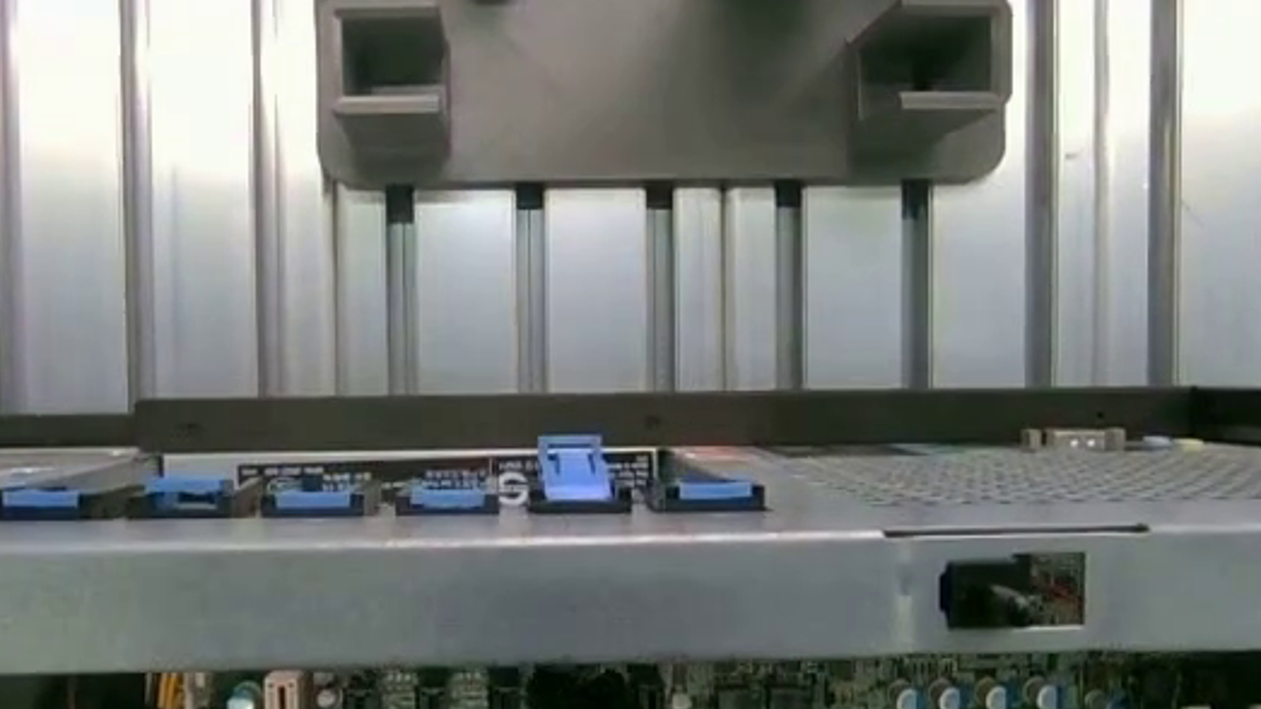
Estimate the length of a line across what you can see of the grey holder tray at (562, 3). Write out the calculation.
Actual size ≈ 17.8 cm
Edge pixels: (319, 4), (1004, 4)
Size in the image = 1004 − 319 = 685 px
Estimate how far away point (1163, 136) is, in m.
0.295
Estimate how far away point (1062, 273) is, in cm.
29.5
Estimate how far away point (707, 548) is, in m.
0.123
